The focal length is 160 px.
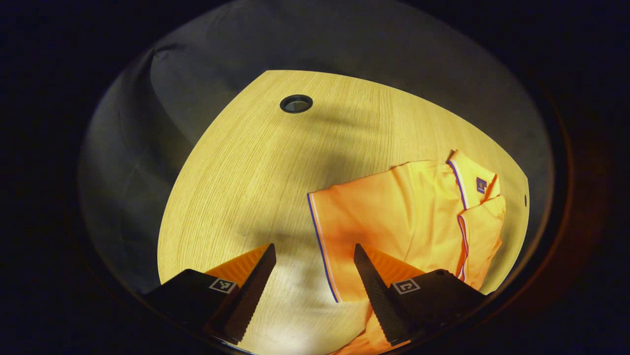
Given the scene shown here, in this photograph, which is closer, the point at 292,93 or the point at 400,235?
the point at 400,235

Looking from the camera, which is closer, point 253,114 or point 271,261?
point 271,261

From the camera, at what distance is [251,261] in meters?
0.105

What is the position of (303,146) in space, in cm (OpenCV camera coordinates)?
(-1.6, -5.3, 20.4)

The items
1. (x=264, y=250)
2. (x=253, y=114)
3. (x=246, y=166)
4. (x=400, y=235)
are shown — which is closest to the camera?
(x=264, y=250)

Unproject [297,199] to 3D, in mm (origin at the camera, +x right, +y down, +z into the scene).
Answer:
(-20, 23, 175)

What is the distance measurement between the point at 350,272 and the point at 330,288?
0.032 metres

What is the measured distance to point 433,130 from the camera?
0.212 m

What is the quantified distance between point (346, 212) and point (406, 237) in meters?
0.082

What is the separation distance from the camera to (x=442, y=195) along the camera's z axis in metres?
0.168

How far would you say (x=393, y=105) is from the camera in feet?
0.770

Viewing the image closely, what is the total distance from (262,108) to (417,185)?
0.916ft

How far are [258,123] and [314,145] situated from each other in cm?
10.6

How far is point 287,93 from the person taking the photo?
254 mm

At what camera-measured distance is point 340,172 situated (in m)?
0.188

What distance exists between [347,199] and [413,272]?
0.113m

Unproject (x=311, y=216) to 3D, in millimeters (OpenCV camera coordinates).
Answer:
(-4, 43, 167)

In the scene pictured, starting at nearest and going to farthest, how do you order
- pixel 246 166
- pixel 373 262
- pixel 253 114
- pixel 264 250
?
1. pixel 373 262
2. pixel 264 250
3. pixel 246 166
4. pixel 253 114

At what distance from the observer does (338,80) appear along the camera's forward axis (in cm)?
26.6

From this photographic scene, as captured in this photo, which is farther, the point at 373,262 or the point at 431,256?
the point at 431,256

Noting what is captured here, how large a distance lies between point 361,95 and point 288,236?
0.948ft

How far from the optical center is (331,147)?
202 millimetres

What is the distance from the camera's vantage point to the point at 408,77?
0.213 metres
